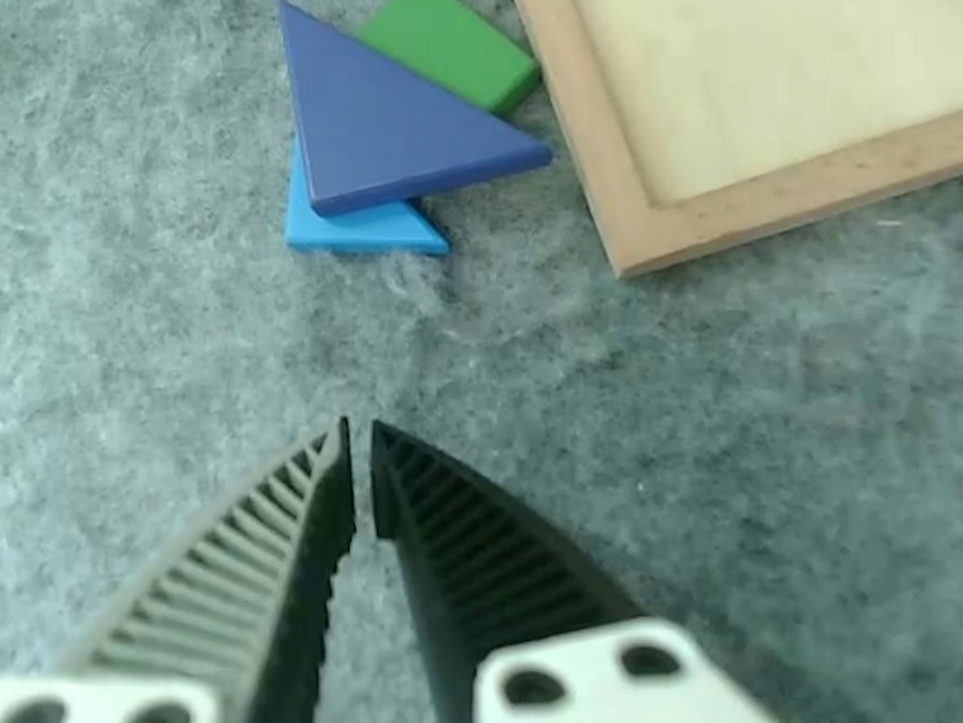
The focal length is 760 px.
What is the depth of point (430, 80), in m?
0.14
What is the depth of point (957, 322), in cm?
13.7
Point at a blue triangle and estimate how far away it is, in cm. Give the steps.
Pixel: (387, 135)
Edge pixels: (344, 211), (419, 76)
Size in the image = √((419 − 344)² + (211 − 76)²) = 154 px
Real size ≈ 2.9 cm
Distance = focal length × real size ÷ size in the image = 760 × 2.9 ÷ 154 = 14.3 cm
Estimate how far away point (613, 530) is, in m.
0.14
